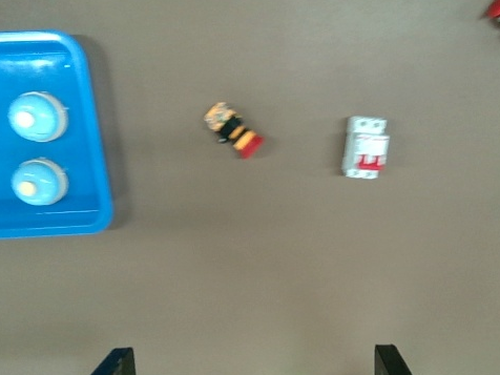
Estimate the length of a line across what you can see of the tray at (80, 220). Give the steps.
Real size ≈ 26.8 cm
Edges: (23, 32), (29, 237)
Size in pixels = sqrt((29 - 23)^2 + (237 - 32)^2) = 205 px
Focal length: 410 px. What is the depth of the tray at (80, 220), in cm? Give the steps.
Distance from the camera = focal length * real size / size in pixels = 410 * 26.8 / 205 = 53.6 cm
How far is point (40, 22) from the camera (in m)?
0.507
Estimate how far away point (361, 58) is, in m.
0.527
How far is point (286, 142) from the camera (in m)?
0.560
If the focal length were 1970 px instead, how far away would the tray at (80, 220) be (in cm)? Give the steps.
Distance from the camera = focal length * real size / size in pixels = 1970 * 26.8 / 205 = 257.5 cm
